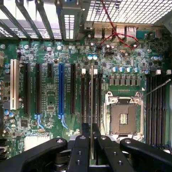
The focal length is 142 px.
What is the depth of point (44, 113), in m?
0.26
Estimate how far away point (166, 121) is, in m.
0.27
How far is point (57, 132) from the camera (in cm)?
25.8
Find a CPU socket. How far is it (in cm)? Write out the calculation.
Location: (124, 116)
Edges: (103, 115), (143, 116)
Size in the image = sqrt((143 - 103)^2 + (116 - 115)^2) = 40 px
Actual size: about 7.8 cm
Distance from the camera = focal length * actual size / size in the image = 142 * 7.8 / 40 = 27.7 cm
